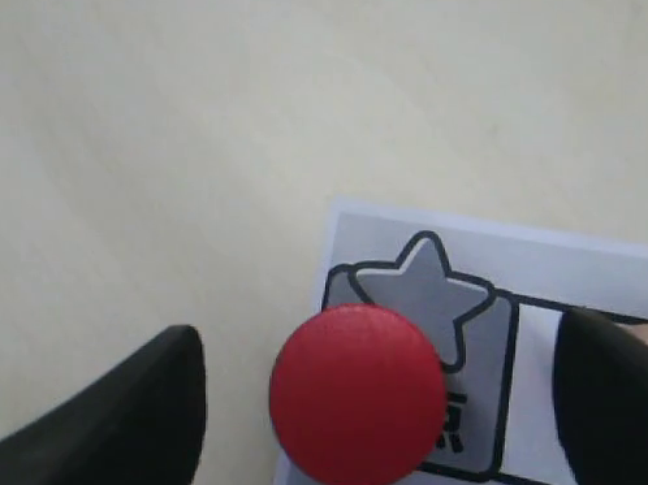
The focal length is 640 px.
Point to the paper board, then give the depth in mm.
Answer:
(367, 221), 186mm
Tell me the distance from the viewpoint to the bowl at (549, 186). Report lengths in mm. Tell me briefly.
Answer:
This image doesn't seem to have a bowl in it.
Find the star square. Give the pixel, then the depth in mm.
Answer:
(439, 294), 179mm
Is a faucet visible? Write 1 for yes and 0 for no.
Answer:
0
